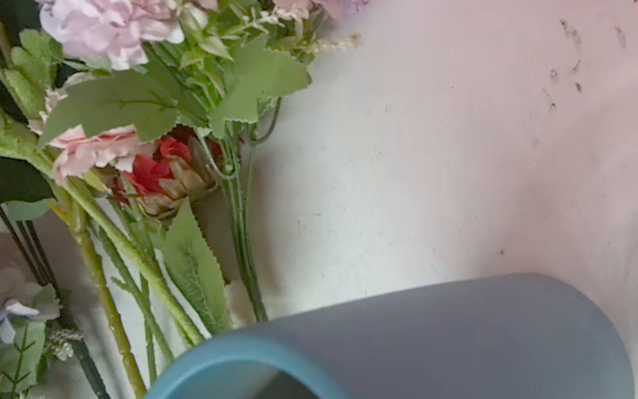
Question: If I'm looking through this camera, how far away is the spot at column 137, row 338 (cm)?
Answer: 41 cm

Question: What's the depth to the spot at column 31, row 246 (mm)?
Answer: 429 mm

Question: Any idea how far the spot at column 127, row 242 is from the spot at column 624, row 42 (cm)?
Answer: 30 cm

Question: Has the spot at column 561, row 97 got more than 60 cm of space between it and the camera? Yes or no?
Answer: no

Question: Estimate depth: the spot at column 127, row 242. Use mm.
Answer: 335 mm

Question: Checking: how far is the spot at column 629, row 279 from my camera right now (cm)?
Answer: 25 cm

